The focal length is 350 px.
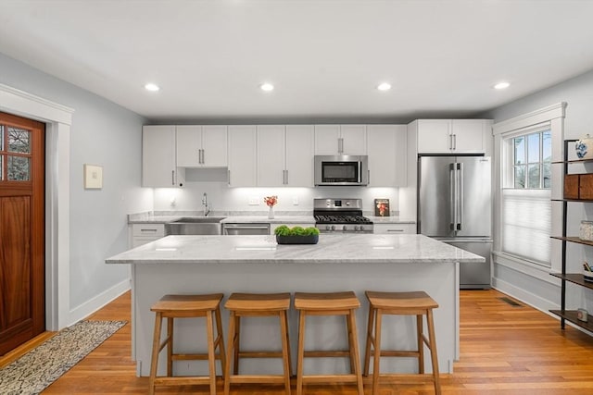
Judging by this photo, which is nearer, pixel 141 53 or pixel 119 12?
pixel 119 12

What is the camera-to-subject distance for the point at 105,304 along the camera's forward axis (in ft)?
13.3

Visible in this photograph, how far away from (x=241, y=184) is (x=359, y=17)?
333 cm

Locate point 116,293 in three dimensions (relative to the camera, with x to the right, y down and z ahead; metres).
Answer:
(-2.26, 1.21, 4.34)

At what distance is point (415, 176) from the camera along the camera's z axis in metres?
4.79

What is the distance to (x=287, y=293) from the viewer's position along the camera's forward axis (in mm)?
2373

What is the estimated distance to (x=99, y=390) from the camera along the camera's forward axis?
7.68ft

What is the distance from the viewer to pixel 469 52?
2.76 meters

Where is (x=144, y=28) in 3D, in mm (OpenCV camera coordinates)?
(-1031, -1147, 2336)

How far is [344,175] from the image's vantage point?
508 cm

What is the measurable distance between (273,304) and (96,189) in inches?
114

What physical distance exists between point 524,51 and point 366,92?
4.97 ft

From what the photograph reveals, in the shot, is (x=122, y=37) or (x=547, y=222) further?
(x=547, y=222)

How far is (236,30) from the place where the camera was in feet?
7.81

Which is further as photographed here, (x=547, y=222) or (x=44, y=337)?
(x=547, y=222)

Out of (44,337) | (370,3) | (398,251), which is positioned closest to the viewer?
(370,3)

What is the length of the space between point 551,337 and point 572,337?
0.19m

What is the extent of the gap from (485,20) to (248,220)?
358 cm

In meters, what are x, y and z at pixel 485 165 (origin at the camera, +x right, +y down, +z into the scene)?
(2.53, -0.43, 4.63)

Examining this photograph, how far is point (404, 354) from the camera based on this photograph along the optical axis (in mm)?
2406

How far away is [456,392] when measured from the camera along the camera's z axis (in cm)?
232

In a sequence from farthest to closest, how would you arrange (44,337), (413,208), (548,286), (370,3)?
1. (413,208)
2. (548,286)
3. (44,337)
4. (370,3)

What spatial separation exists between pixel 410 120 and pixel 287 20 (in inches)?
143
